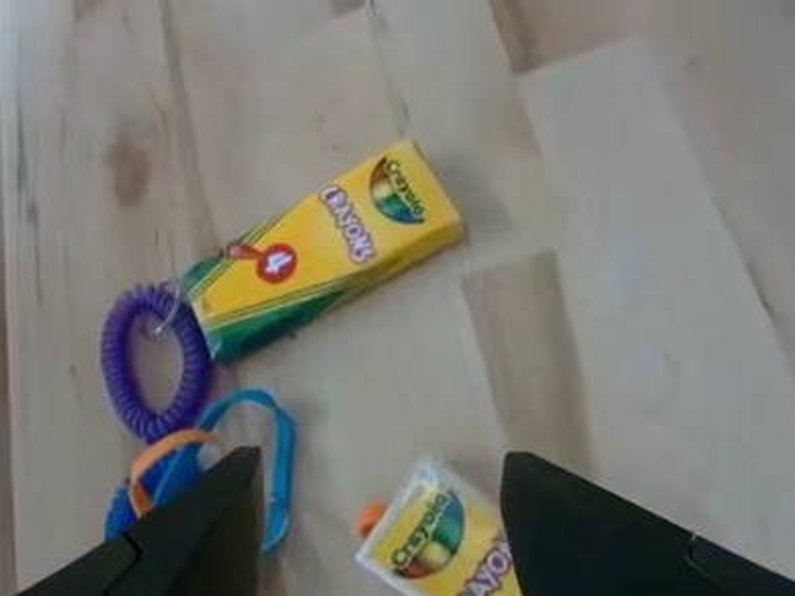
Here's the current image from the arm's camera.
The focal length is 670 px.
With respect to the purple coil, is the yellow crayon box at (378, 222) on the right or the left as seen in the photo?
right

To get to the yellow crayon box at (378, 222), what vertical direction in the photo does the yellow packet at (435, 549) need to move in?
up

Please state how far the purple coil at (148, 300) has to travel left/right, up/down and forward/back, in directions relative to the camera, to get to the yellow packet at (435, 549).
97 mm to the right, 78 mm down and 62 mm back

